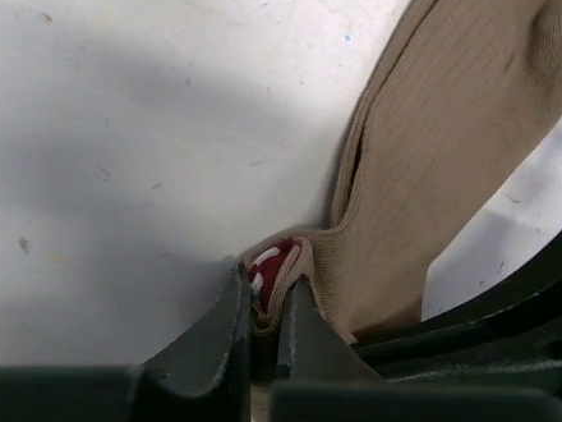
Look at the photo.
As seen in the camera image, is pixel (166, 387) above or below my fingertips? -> In the camera image, pixel (166, 387) is below the fingertips.
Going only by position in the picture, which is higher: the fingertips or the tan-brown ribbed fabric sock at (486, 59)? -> In the picture, the tan-brown ribbed fabric sock at (486, 59) appears higher than the fingertips.
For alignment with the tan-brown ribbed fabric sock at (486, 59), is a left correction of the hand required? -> nope
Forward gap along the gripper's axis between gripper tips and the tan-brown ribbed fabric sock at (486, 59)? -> Looks like 83 mm.
